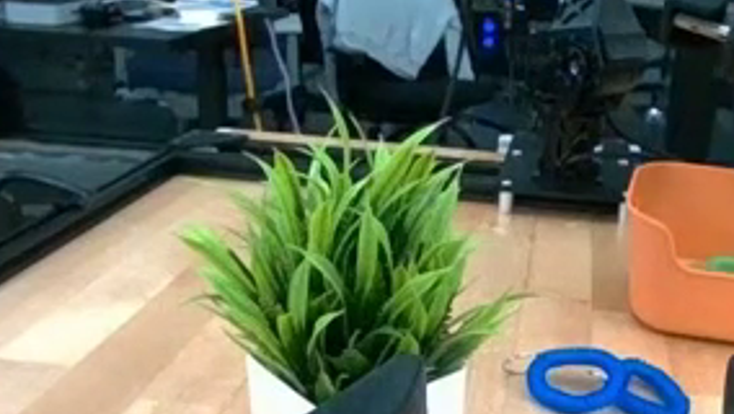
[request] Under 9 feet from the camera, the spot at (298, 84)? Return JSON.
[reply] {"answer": true}
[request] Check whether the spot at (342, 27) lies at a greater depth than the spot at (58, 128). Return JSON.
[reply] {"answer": false}
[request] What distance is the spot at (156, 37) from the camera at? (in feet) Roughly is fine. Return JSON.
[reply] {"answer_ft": 4}
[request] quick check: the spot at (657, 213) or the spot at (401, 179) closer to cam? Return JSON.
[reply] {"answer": "spot at (401, 179)"}
